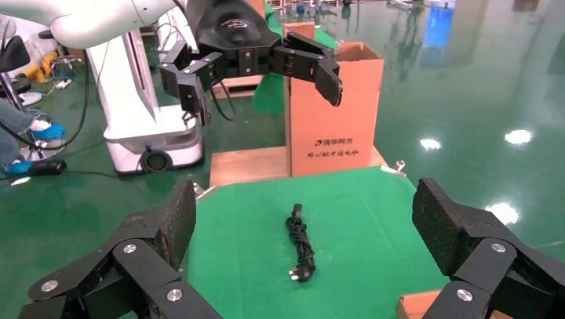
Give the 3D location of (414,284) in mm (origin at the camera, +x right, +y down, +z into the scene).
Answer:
(254, 240, 645)

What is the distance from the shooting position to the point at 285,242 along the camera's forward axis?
2.465ft

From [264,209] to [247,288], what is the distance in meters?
0.230

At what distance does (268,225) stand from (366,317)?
0.302m

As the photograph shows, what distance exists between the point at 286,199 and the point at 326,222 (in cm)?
13.2

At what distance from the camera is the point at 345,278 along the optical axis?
2.179 feet

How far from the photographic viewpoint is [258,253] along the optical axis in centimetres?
72.8

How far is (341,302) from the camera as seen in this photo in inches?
24.41

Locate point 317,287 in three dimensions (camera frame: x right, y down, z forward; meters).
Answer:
(0.067, 0.247, 0.651)

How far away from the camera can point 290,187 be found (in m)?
0.916

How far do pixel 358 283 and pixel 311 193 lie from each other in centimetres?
29.5

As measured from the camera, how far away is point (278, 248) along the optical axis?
737 millimetres

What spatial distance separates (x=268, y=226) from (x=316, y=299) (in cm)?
21.8

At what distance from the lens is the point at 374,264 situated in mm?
688

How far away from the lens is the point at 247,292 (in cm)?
64.6

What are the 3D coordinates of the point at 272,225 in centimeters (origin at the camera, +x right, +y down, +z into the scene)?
(-2.3, 15.5, 79.8)

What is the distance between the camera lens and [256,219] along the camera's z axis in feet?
2.681
